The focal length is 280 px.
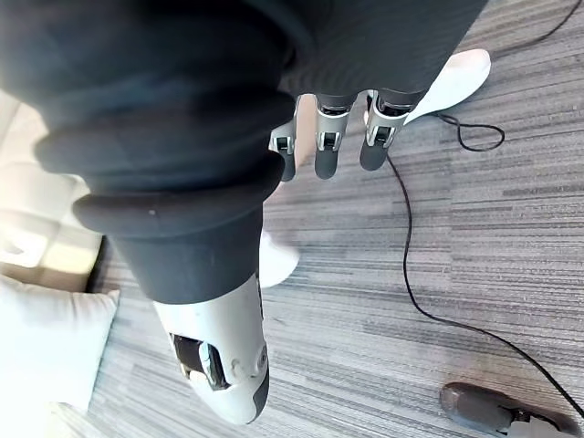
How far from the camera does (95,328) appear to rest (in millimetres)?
976

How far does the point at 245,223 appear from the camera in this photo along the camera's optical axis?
2.33 inches

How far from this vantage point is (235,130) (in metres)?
0.045

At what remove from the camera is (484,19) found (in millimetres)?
663

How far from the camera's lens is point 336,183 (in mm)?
741

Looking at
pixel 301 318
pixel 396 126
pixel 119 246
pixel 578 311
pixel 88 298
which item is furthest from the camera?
pixel 88 298

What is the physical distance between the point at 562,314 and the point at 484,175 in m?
0.284

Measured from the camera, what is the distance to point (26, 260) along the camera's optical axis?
0.941m

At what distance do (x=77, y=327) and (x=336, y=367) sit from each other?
35.32 inches

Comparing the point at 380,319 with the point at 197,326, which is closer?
the point at 197,326

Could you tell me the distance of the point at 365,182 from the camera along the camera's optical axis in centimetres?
69.7

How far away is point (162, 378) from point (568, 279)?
1.010m

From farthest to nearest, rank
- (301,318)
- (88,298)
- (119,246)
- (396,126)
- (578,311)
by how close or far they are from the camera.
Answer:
(88,298), (301,318), (578,311), (396,126), (119,246)

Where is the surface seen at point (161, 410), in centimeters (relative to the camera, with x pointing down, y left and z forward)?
(53.2, 36.1, 80.8)

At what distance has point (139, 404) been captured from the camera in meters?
0.855

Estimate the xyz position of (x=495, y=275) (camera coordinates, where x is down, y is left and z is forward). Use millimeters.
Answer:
(85, -397, 516)

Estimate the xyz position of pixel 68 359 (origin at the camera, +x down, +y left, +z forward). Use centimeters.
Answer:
(43.0, 71.7, 90.7)

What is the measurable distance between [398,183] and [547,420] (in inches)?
19.37

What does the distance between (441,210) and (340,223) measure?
0.223m

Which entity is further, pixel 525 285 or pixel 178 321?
pixel 525 285

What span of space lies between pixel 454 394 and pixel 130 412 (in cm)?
92.0

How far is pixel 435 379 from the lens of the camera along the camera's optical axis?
513mm
